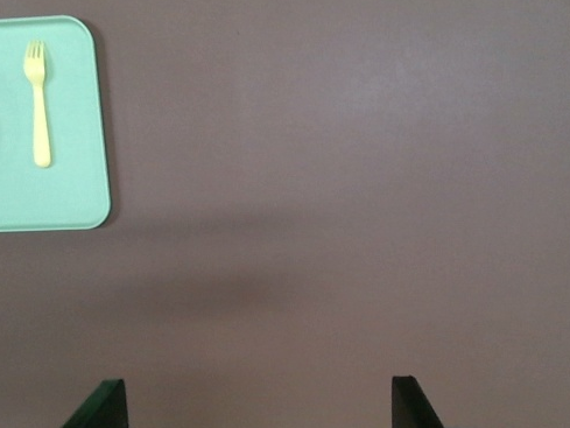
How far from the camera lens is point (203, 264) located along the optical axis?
59.9 cm

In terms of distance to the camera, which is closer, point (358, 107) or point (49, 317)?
point (358, 107)

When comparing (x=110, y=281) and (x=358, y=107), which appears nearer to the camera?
(x=358, y=107)

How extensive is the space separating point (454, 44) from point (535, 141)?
0.155 metres

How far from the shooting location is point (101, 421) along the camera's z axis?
0.129m

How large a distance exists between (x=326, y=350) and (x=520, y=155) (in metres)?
0.351

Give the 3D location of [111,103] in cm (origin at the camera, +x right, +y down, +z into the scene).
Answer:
(-22.1, -14.1, 57.5)

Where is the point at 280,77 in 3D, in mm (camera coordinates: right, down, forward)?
(-6, -167, 556)

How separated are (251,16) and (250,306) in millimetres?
366

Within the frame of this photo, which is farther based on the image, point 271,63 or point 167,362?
point 167,362

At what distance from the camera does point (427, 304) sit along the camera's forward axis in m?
0.587

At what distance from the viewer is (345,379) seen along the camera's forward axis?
0.611 meters

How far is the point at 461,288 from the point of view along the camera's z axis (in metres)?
0.580

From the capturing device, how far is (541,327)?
581 mm

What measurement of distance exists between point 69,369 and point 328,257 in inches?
15.80

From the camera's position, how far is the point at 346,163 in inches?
22.30

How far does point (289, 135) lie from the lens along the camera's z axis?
0.566 metres

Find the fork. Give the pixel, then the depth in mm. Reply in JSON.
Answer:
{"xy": [36, 100], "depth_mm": 576}
